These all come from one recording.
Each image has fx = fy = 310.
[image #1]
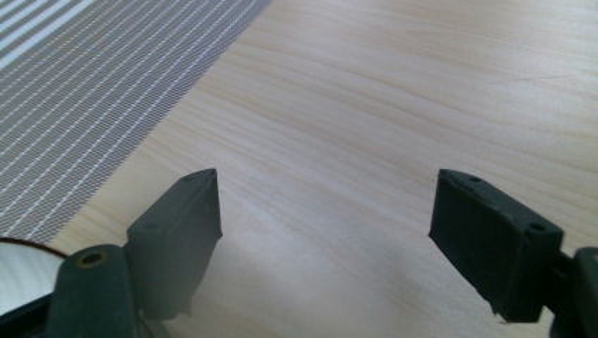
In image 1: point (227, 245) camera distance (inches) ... 5.7
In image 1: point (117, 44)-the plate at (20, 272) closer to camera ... plate at (20, 272)
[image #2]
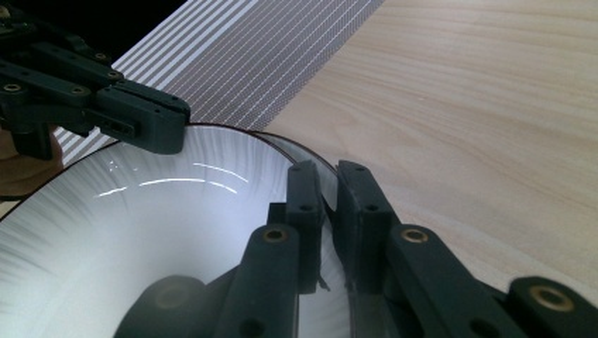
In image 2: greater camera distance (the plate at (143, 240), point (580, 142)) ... plate at (143, 240)
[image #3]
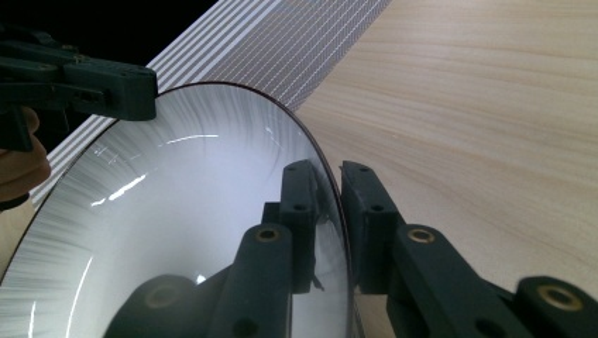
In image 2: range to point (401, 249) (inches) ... 2.5
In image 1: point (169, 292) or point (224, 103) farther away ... point (224, 103)
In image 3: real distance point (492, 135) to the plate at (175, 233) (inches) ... 7.1
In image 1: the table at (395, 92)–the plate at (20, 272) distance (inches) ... 8.3
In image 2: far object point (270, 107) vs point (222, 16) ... point (222, 16)
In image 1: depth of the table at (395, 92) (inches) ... 7.1
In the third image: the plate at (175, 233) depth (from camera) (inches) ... 6.9
